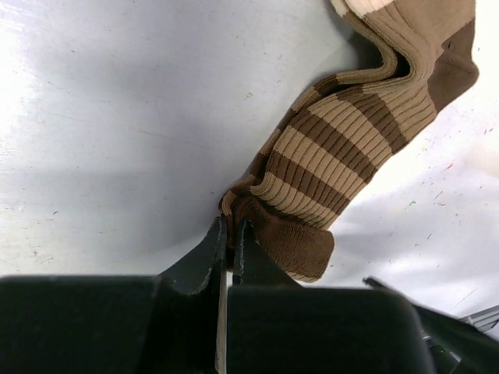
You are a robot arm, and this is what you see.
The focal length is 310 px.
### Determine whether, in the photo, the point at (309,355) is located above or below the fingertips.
The point at (309,355) appears below the fingertips in the photo.

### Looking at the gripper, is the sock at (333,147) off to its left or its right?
That's right.

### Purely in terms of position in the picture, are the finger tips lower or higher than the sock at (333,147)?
The finger tips are lower in the picture.

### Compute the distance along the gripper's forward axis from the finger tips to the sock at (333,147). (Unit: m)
Still 0.034 m.

